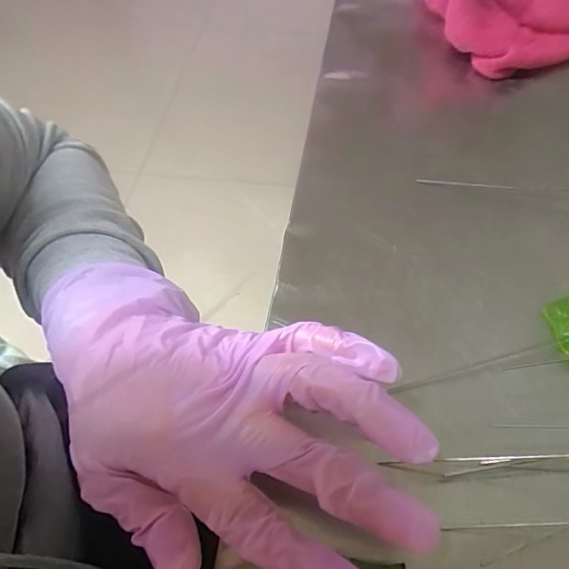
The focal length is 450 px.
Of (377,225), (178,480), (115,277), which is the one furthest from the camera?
(377,225)

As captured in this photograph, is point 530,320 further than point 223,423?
Yes

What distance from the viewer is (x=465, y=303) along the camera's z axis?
231mm

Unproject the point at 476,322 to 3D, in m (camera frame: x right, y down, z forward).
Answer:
(0.101, 0.021, 0.223)

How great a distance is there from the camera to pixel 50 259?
255mm

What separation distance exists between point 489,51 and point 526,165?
9.5 cm

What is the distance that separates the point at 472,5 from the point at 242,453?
13.01 inches

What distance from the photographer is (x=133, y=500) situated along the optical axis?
16.4 centimetres

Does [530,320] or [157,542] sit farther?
[530,320]

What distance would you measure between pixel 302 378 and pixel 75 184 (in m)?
0.23

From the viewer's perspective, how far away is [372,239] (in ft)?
0.84

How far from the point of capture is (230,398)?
16.2 cm

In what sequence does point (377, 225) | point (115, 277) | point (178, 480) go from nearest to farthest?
point (178, 480), point (115, 277), point (377, 225)

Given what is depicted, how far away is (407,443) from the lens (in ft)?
0.47

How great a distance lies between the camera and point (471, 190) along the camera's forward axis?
27.2cm

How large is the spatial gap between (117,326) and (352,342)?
100 millimetres

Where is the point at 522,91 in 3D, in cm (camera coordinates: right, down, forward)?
(16.8, -13.4, 31.4)

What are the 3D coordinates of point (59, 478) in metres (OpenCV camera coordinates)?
(-0.171, 0.151, 0.351)

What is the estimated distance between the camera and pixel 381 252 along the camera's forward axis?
0.25 meters

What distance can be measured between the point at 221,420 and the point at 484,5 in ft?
1.08

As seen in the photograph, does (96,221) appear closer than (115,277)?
No

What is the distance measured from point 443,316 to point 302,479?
0.12 meters

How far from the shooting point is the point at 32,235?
0.27m
